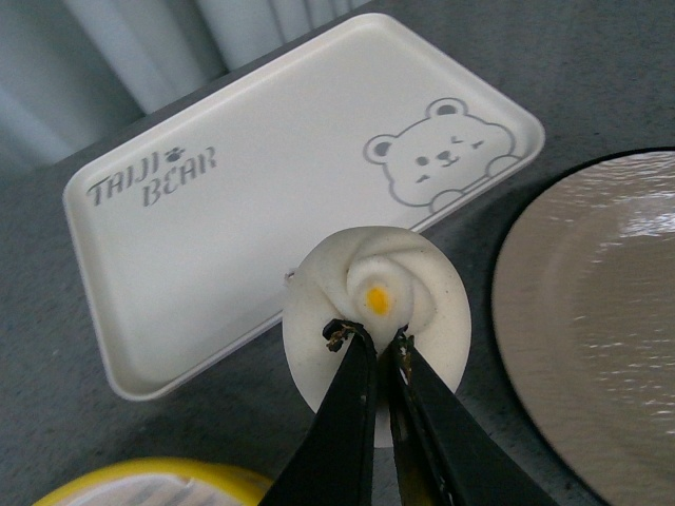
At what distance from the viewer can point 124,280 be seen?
347 millimetres

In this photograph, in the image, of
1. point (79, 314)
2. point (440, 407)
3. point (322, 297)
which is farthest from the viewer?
point (79, 314)

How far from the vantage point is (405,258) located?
11.1 cm

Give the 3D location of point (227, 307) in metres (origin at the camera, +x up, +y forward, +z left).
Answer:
(-0.036, 0.314, 0.082)

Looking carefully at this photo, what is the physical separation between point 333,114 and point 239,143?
0.097 meters

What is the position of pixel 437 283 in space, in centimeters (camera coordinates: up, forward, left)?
(-0.6, 11.2, -2.7)

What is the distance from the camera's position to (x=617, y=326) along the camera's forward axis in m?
0.241

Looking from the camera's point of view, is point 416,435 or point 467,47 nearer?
point 416,435

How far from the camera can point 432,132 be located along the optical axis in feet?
1.229

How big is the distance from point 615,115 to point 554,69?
76mm

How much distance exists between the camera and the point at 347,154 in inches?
15.04

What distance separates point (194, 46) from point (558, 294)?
1.466 feet

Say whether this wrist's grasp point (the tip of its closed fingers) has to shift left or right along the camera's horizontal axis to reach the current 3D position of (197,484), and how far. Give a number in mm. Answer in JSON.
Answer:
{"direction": "left", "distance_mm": 74}

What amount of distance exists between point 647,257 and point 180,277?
32.6cm

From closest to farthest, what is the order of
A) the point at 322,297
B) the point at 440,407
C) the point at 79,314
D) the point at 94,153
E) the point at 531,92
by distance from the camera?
the point at 440,407
the point at 322,297
the point at 79,314
the point at 531,92
the point at 94,153

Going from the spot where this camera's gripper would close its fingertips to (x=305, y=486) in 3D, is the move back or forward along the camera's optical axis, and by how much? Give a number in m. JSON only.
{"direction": "back", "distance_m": 0.044}

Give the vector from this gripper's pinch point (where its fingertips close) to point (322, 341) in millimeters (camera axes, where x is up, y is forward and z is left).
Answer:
(1, 4, 13)

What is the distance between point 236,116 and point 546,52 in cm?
31.1

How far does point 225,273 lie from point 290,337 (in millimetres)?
231

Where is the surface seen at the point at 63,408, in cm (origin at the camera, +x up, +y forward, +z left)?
(-10.6, 29.6, 19.4)

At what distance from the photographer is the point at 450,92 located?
1.296 feet

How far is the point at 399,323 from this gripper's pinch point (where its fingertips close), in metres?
0.009

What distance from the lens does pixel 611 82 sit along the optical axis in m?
0.362

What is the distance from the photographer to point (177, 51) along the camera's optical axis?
443 mm

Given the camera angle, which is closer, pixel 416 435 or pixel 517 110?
pixel 416 435

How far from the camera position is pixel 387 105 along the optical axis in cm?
40.5

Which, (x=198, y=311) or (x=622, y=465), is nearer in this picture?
(x=622, y=465)
